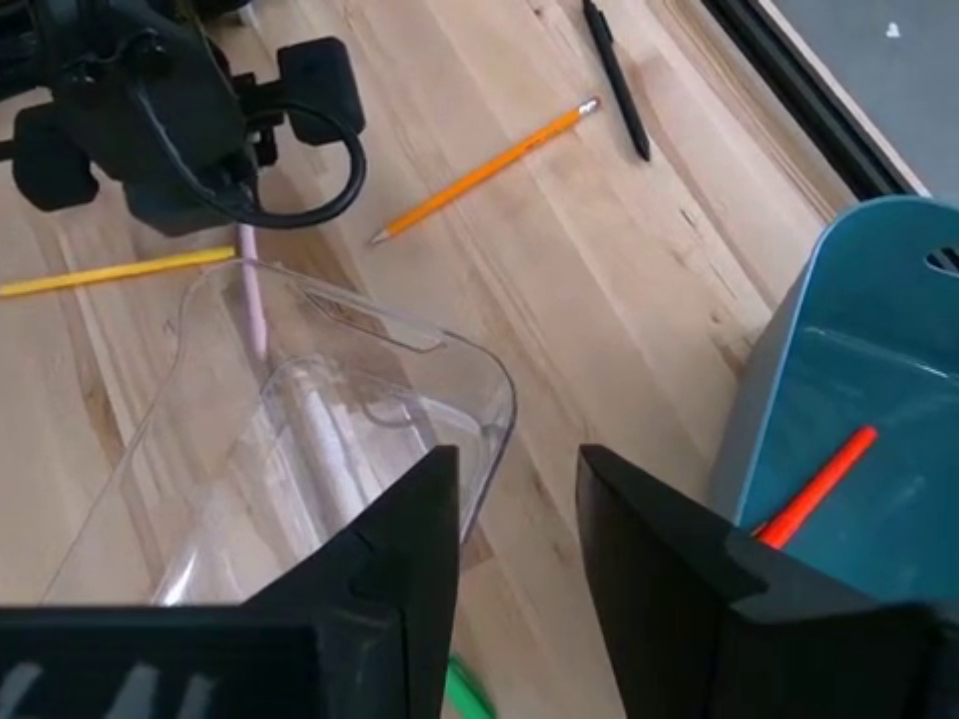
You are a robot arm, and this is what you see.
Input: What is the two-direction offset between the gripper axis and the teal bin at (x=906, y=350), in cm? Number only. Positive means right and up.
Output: (+25.7, -7.6)
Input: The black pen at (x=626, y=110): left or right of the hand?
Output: right
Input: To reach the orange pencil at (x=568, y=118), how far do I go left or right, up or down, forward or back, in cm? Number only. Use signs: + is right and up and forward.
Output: (+6.3, +5.5, +39.3)
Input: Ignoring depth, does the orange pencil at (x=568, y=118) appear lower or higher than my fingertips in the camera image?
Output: Higher
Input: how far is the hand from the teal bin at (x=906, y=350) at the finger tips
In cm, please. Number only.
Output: 38.3
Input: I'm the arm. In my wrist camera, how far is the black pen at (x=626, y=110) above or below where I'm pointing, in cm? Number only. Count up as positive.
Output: +6.1
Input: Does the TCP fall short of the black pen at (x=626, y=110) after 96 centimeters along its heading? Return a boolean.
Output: False
